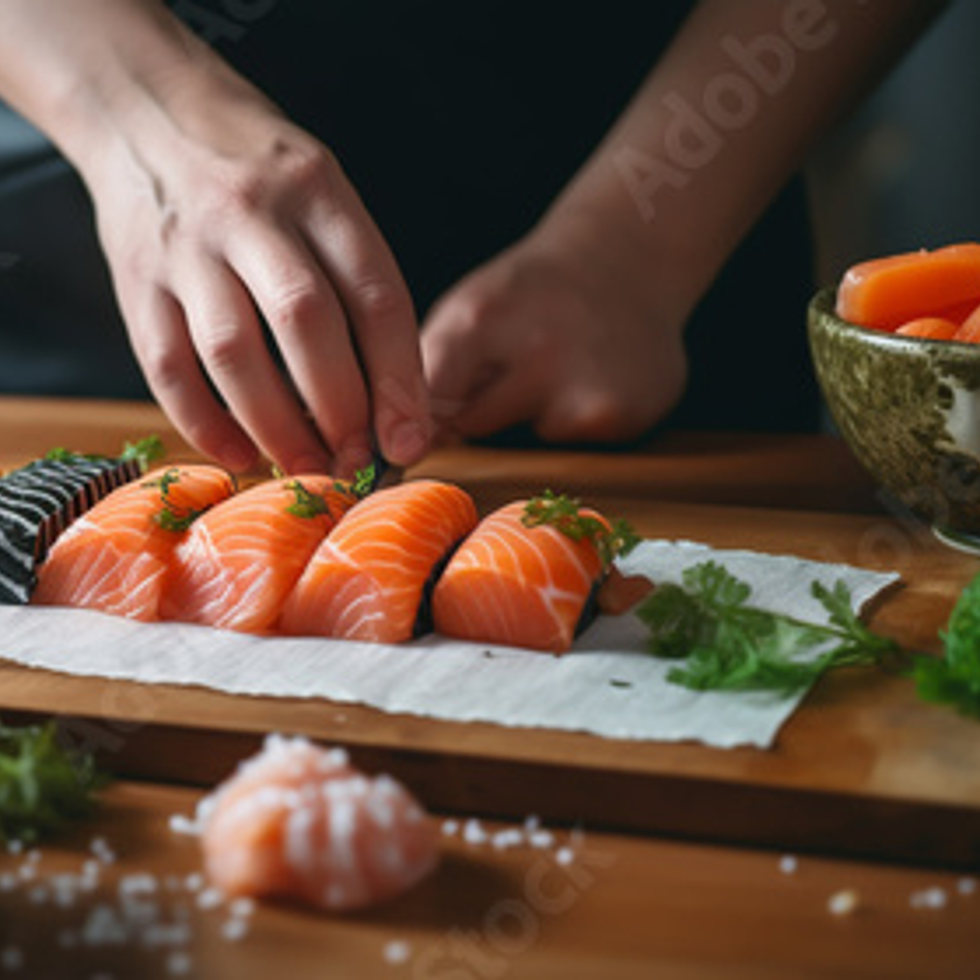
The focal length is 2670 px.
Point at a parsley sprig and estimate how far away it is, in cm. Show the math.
Location: (754, 635)
Endpoints: (642, 621), (897, 649)
Size in the image = √((897 − 642)² + (649 − 621)²) = 257 px
Real size ≈ 7.7 cm
Distance = focal length × real size ÷ size in the image = 2670 × 7.7 ÷ 257 = 80.0 cm
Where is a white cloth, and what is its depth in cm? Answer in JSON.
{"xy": [222, 656], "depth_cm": 82.3}
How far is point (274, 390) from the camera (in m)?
0.93
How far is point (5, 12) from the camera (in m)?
1.04
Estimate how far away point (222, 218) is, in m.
0.93
